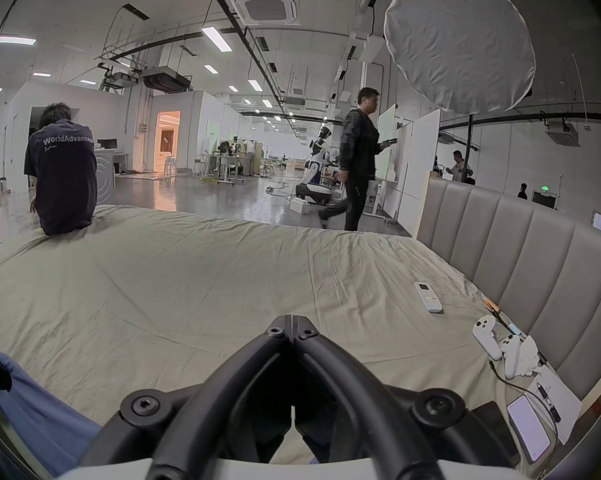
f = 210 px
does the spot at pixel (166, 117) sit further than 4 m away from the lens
yes
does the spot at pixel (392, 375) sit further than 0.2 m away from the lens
yes
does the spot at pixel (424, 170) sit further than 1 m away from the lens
yes
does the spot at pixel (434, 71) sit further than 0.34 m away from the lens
yes
